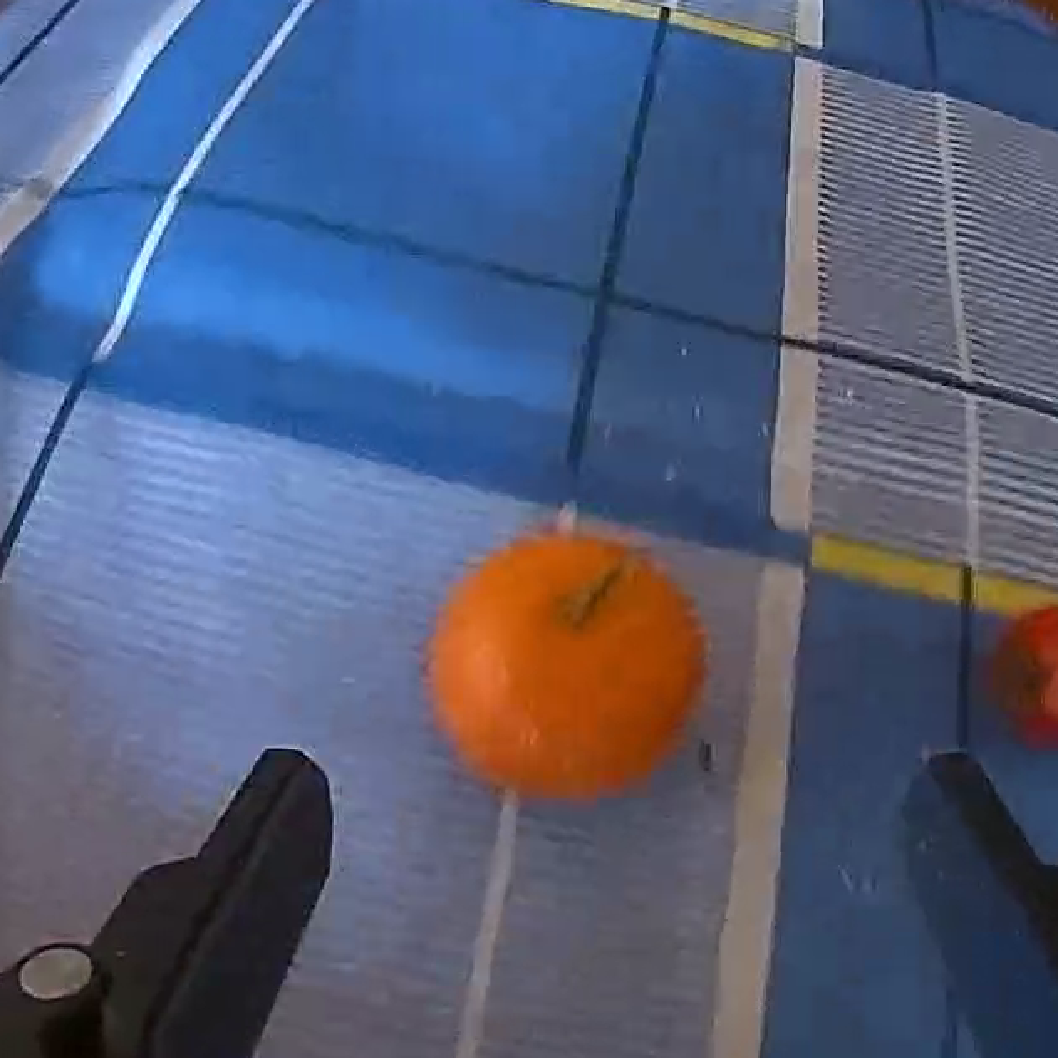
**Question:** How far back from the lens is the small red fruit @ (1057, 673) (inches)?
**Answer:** The small red fruit @ (1057, 673) sits about 6.4 in away.

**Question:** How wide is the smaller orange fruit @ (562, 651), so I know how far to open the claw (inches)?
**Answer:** Maybe 1.5 in.

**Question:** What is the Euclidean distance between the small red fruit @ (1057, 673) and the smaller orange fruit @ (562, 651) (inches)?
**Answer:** They're about 3.4 in apart.

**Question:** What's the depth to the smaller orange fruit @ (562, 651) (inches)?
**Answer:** Somewhere near 5.4 in.

